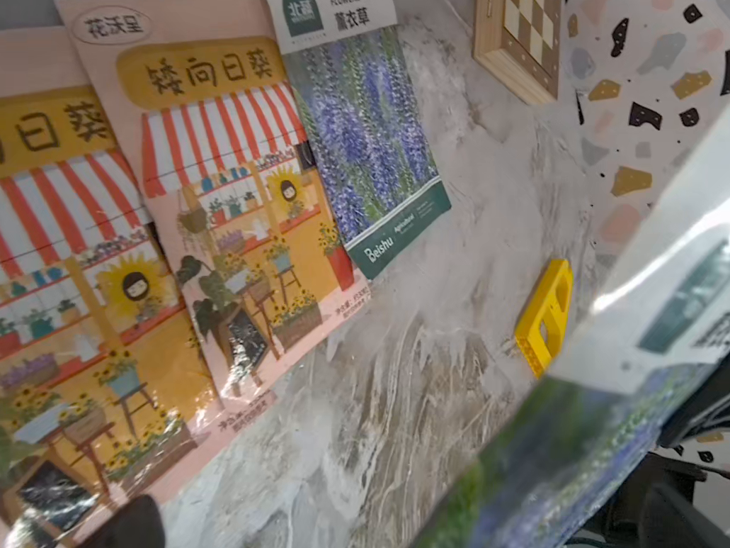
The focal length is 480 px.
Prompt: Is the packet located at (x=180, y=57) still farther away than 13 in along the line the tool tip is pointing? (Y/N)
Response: N

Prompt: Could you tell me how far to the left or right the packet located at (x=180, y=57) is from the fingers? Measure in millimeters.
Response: left 97

